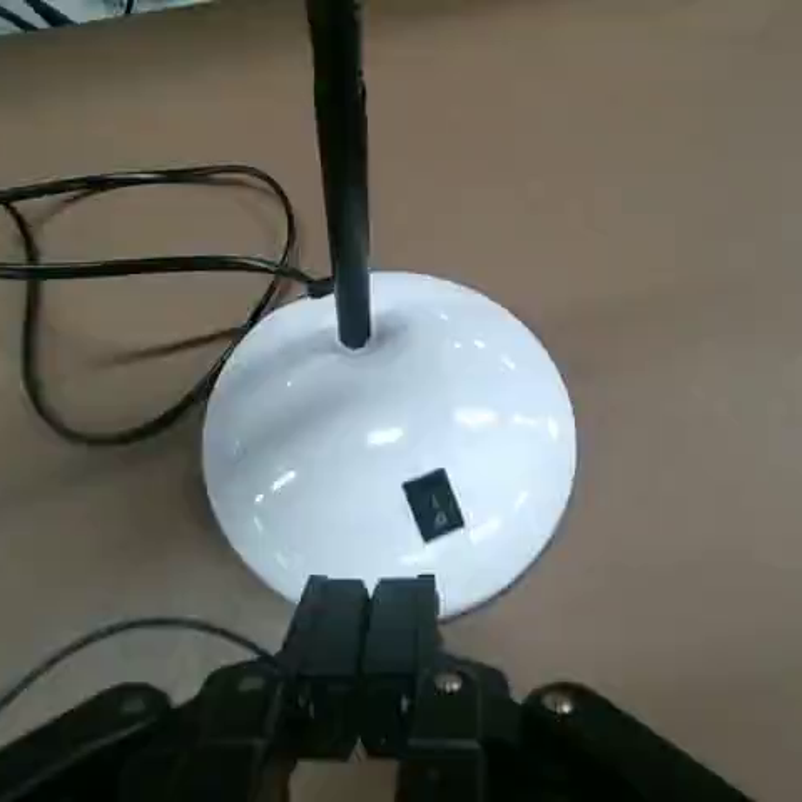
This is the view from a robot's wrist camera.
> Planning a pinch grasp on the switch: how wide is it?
Just about 1.6 cm.
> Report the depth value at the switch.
Around 22.4 cm.
